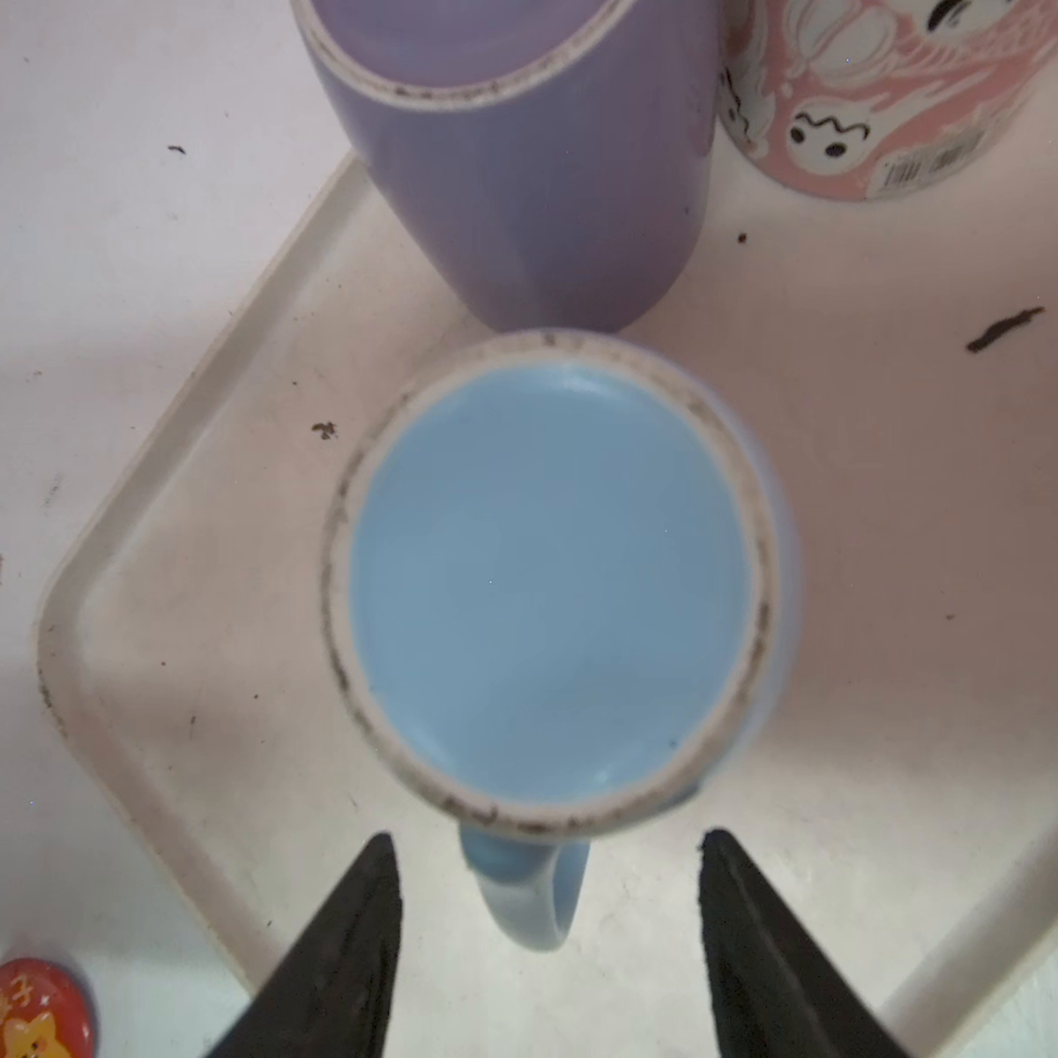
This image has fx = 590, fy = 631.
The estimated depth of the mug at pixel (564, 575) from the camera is 2.9 in.
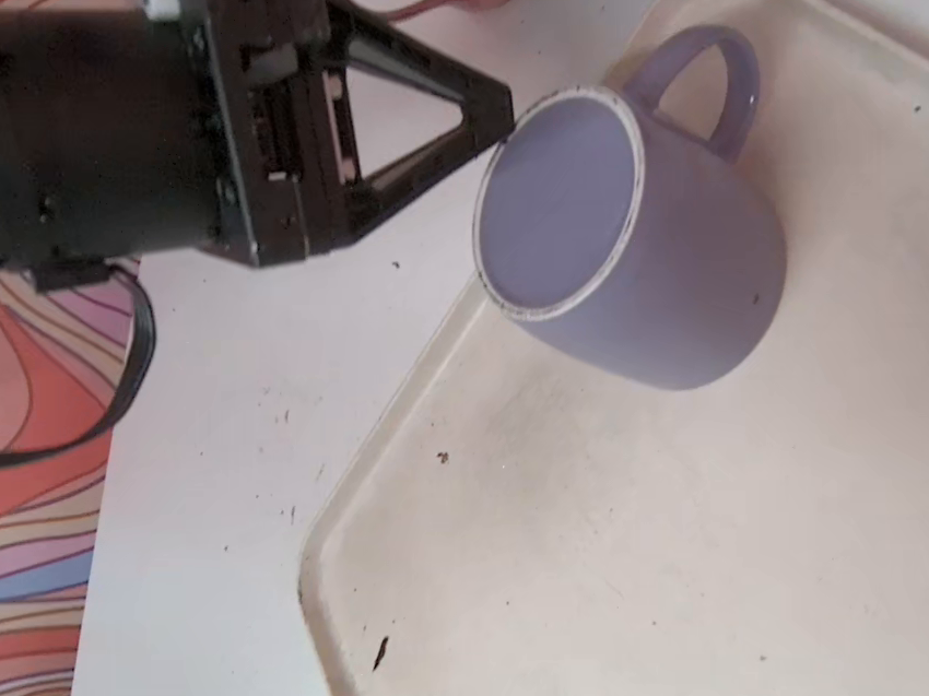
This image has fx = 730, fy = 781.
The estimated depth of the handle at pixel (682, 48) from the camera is 12.2 in.
